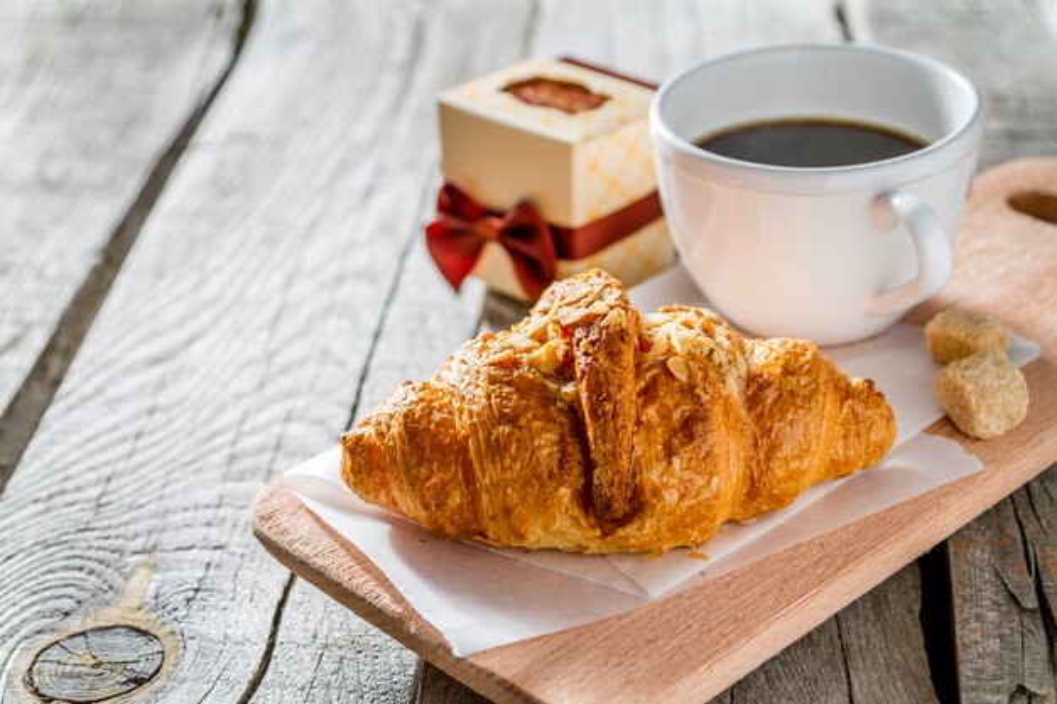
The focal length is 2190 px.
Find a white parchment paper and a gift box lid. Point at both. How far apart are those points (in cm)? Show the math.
White parchment paper: pixel (630, 581), depth ≈ 56.4 cm
Gift box lid: pixel (549, 88), depth ≈ 73.8 cm
Difference in the image plane ≈ 14.9 cm
Depth difference = 73.8 - 56.4 = 17.4 cm
Distance = √(difference in the image plane² + depth difference²) = √(14.9² + 17.4²) = 22.9 cm
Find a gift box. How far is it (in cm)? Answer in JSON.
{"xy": [547, 179], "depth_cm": 70.8}
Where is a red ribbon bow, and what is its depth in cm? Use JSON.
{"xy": [487, 228], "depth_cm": 72.5}
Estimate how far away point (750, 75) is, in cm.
69.8
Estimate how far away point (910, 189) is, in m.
0.635
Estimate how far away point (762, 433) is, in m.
0.580
